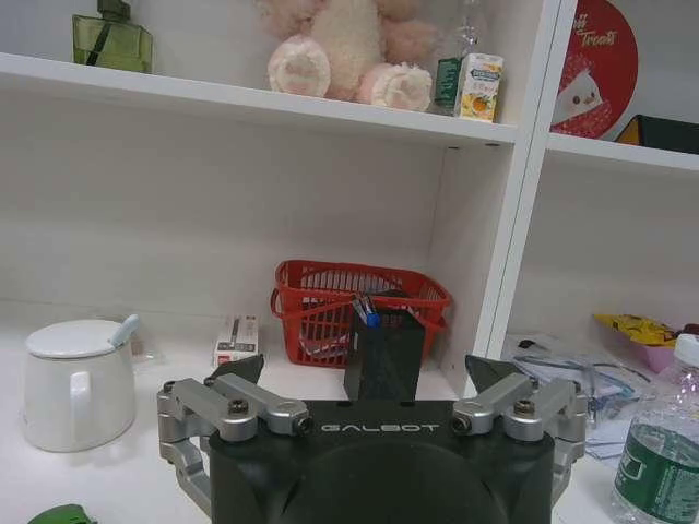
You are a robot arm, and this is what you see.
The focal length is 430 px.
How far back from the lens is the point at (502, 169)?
0.504 meters
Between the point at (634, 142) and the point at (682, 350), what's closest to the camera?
the point at (682, 350)
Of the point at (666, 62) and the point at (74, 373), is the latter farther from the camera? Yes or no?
no
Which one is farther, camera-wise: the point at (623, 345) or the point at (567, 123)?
the point at (623, 345)
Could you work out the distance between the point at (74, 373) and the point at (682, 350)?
0.511 meters
